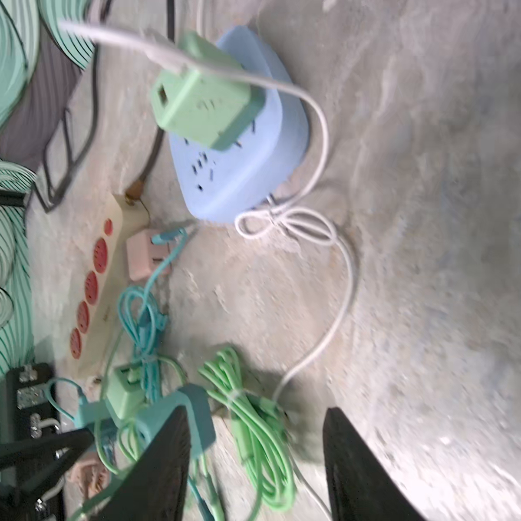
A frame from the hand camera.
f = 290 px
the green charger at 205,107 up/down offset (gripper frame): up by 8.5 cm
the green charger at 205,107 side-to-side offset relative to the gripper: left by 2.5 cm
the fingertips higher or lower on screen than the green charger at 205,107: lower
